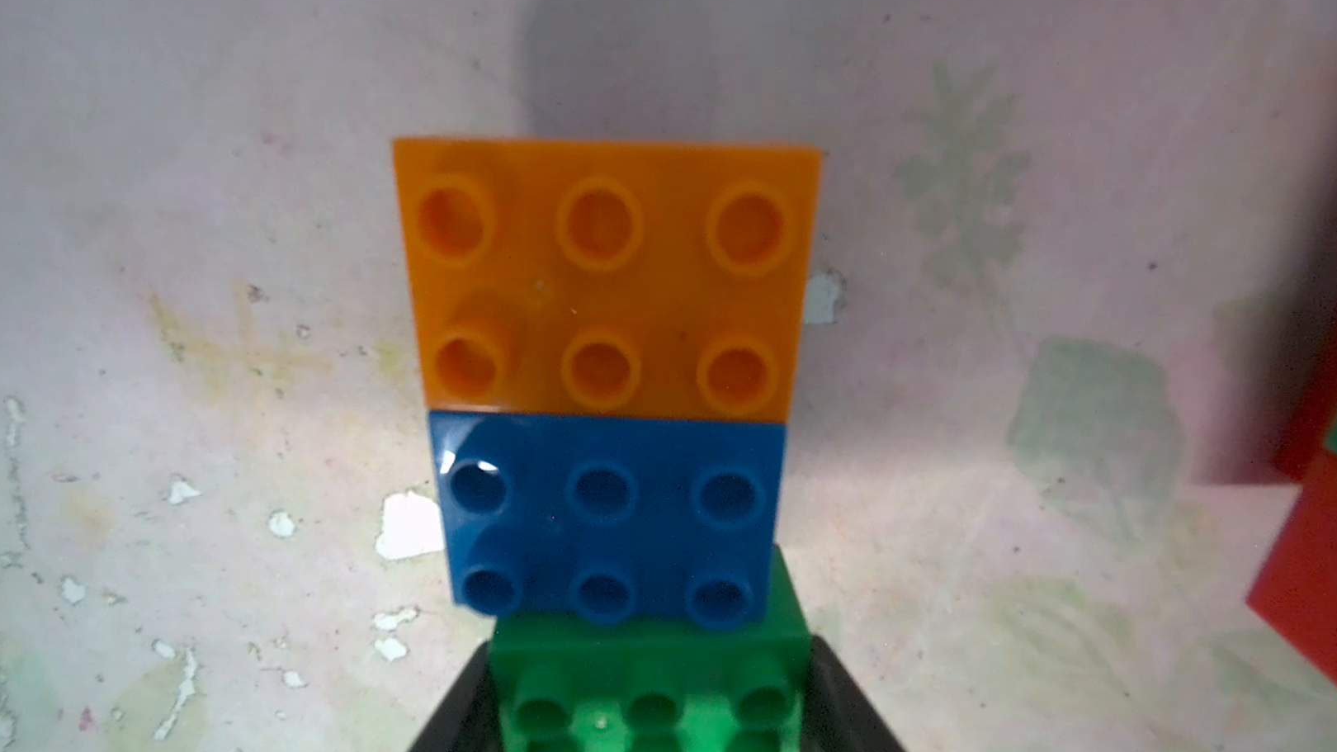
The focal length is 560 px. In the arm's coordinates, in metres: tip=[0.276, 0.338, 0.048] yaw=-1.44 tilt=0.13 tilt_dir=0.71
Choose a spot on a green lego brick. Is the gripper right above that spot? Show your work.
Green lego brick: at (649, 711)
Going straight down, the gripper lands at: (640, 660)
Error right in the picture ≈ 0.002 m
Error up in the picture ≈ 0.006 m (measured parallel to the ground, though from here the point appears below the landing spot)
Picture right, in the arm's axes = (cos(yaw), sin(yaw)) = (cos(-1.44), sin(-1.44)) = (0.130, -0.991)
Picture up, in the arm's axes = (-sin(yaw), cos(yaw)) = (0.991, 0.130)
Move = error right · picture right + error up · picture up = 0.002 · (0.130, -0.991) + 0.006 · (0.991, 0.130) = (0.006, -0.001) m
Goal = tip + move = (0.276, 0.338) + (0.006, -0.001) = (0.282, 0.337) m
Length of the move = √(0.006² + (-0.001)²) = 0.006 m
Lined up (within 0.02 m)? 0.006 < 0.02, so yes
